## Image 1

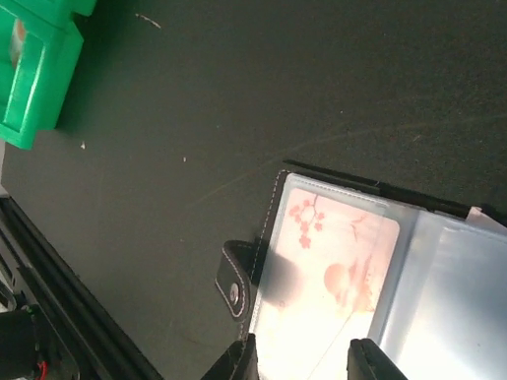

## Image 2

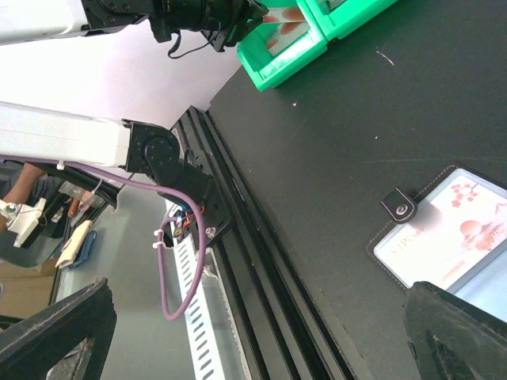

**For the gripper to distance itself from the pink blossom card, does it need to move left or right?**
left

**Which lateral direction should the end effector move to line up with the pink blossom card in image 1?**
right

